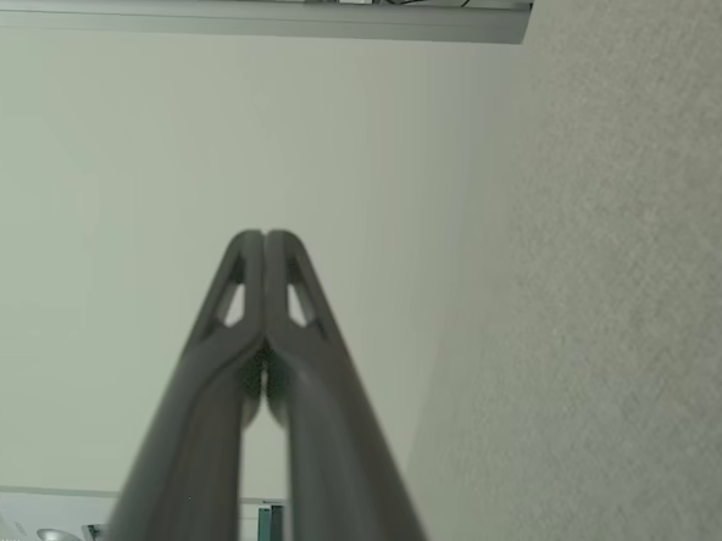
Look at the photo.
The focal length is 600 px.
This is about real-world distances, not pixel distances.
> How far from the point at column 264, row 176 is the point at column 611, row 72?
Approx. 56 centimetres.
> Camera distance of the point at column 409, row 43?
Approx. 68 centimetres.
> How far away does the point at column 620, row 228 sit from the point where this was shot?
Approx. 26 centimetres.
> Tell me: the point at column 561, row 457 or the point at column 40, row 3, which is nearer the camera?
The point at column 561, row 457.
